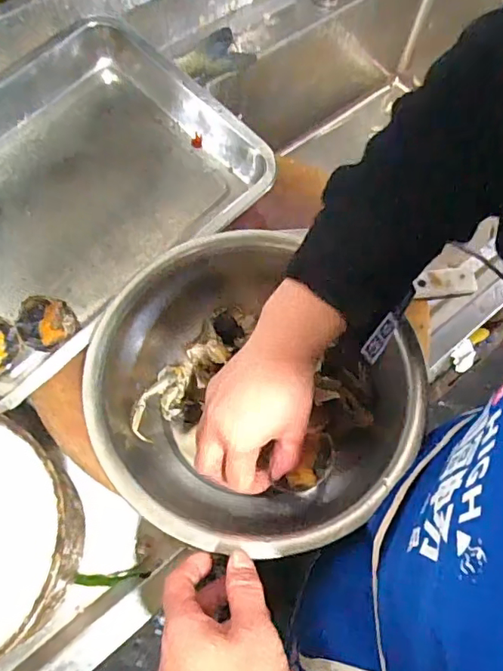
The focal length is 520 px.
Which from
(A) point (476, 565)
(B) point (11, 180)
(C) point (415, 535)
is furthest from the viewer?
(B) point (11, 180)

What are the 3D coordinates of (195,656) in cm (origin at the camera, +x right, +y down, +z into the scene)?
(-2.9, 16.9, 27.4)

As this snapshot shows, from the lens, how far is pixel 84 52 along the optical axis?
60.1cm

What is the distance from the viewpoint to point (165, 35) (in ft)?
2.416

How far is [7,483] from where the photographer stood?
0.479 meters

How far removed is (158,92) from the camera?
24.97 inches

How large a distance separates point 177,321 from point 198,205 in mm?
135

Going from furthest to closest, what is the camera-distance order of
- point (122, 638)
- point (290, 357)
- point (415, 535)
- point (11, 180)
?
point (11, 180), point (122, 638), point (290, 357), point (415, 535)

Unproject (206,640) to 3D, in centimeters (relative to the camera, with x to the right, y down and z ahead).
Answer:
(-2.4, 16.3, 27.9)

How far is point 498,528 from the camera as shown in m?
0.204

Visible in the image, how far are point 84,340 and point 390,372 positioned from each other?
0.916ft

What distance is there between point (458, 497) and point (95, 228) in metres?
0.456

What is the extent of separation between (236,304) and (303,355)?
0.186 meters

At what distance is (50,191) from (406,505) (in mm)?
471

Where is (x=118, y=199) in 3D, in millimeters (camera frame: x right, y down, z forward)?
(-148, -152, 579)

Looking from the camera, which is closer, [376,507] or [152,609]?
[376,507]

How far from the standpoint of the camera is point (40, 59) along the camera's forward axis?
59.0 centimetres

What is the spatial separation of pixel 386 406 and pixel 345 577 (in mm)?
153

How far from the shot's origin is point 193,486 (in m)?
0.448

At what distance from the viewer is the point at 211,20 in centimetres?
74.5

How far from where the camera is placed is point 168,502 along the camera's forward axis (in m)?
0.398

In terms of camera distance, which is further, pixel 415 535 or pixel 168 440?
pixel 168 440

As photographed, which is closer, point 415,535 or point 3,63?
point 415,535
